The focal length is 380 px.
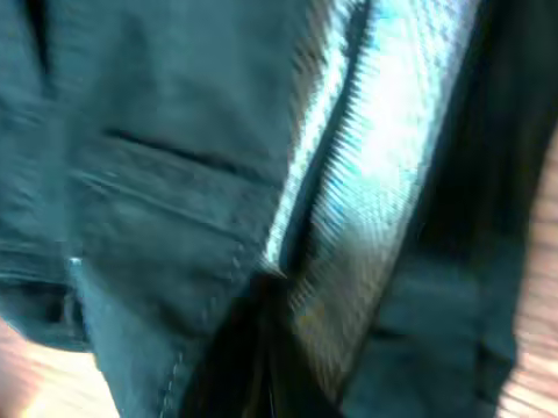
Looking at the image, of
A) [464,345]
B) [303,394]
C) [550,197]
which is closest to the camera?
[303,394]

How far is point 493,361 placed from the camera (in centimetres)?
14.2

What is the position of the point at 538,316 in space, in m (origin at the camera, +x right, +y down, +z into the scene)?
(0.086, 0.036, 0.127)

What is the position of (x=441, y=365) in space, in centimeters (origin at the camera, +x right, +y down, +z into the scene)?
(6.4, 6.2, 15.1)

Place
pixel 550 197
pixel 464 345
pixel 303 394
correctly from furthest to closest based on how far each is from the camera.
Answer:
pixel 464 345, pixel 550 197, pixel 303 394

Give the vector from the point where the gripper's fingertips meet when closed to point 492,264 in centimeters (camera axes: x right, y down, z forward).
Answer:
(7.5, -1.6, 3.4)

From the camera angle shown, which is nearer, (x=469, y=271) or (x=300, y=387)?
(x=300, y=387)

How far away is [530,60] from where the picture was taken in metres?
0.103

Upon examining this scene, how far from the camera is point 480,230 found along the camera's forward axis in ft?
0.414

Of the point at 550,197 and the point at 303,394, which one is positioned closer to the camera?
the point at 303,394

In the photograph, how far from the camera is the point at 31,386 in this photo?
33.8cm

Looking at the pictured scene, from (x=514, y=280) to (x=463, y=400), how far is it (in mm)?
59

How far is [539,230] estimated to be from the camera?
0.384 feet

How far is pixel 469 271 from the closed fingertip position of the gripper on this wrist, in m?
0.079

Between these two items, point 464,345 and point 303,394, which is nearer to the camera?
point 303,394

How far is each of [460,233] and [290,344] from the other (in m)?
0.080

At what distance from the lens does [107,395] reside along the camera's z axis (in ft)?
0.916

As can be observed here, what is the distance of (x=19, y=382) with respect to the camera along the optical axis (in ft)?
1.148

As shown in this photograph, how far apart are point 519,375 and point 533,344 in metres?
0.015

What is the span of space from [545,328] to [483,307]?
19 millimetres

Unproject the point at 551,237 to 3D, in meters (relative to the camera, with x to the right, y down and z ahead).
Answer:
(0.083, 0.009, 0.116)

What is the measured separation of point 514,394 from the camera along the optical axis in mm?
142

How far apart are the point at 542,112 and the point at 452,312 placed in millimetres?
73

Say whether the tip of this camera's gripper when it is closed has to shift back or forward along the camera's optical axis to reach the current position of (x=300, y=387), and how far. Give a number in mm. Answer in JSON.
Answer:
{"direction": "back", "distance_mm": 32}

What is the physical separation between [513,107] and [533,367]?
9.2cm

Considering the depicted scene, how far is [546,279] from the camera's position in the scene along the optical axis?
0.122 metres
